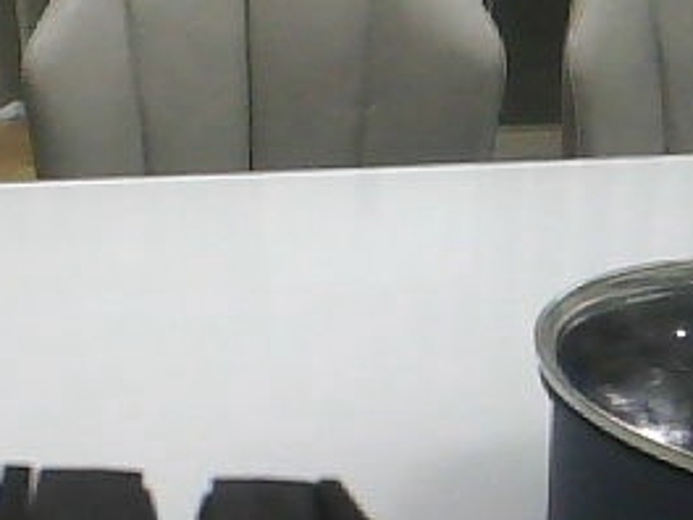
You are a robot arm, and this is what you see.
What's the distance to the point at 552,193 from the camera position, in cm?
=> The depth is 86.4 centimetres.
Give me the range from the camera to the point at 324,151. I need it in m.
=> I'd say 1.355 metres.
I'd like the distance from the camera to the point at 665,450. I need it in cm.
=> The depth is 36.3 centimetres.
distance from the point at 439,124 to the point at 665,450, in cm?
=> Estimated: 94.7 centimetres.
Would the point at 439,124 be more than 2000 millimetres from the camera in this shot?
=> No
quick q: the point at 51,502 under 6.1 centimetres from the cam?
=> No
